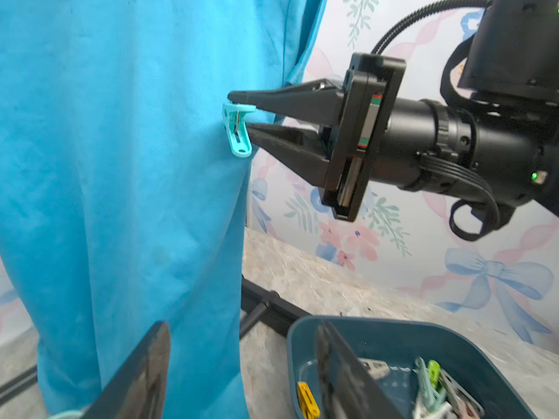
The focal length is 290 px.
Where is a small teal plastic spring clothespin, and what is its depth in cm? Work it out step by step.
Pixel: (237, 127)
Endpoints: (235, 154), (240, 104)
Apparent size = sqrt((240 - 235)^2 + (154 - 104)^2) = 50 px
Physical size ≈ 3.2 cm
Depth = focal length * physical size / apparent size = 290 * 3.2 / 50 = 18.6 cm
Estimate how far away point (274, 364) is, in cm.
42.1
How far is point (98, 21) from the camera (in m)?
0.274
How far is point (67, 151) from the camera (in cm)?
33.2
